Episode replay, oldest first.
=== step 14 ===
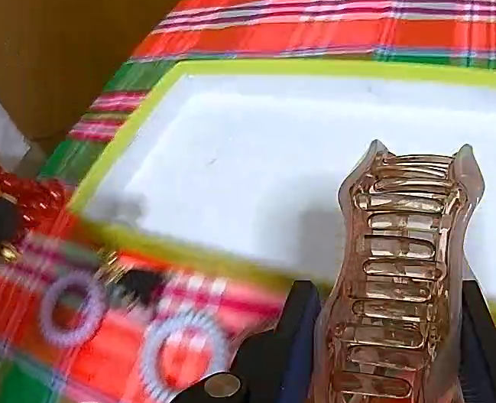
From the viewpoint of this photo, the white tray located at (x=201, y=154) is 33.0 centimeters away.
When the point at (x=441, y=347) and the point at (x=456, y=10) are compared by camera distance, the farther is the point at (x=456, y=10).
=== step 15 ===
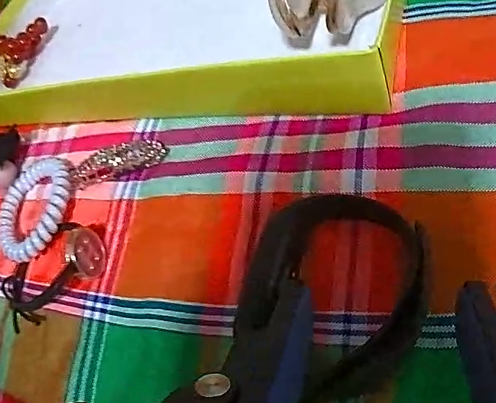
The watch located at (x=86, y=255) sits 17.8 centimeters from the camera.
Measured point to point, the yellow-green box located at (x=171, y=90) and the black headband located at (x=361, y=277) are 10.5 centimeters apart.
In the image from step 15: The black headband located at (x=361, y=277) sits 14.4 centimeters from the camera.
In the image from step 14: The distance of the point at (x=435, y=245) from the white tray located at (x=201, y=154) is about 23.9 centimeters.
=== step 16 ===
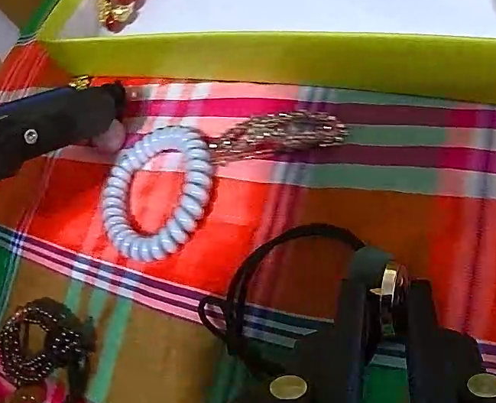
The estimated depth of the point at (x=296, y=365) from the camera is 8.8 centimeters.
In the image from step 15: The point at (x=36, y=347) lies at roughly 18.4 centimeters from the camera.
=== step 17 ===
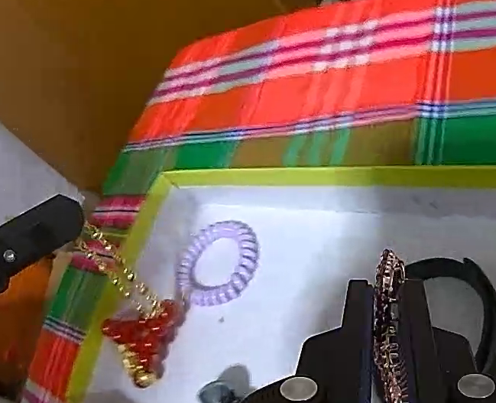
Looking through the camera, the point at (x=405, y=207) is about 20.5 centimeters away.
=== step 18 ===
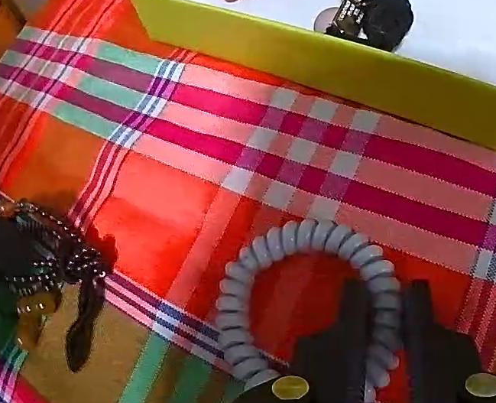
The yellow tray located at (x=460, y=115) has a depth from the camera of 12.3 centimeters.
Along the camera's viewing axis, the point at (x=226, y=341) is 13.0 centimeters out.
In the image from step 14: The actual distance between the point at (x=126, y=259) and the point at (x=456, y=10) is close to 32.3 centimeters.
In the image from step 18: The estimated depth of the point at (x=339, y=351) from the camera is 9.0 centimeters.
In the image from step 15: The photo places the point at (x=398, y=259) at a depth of 14.1 centimeters.
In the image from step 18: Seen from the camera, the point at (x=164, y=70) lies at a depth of 19.0 centimeters.
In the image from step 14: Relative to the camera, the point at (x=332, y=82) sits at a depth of 30.9 centimeters.
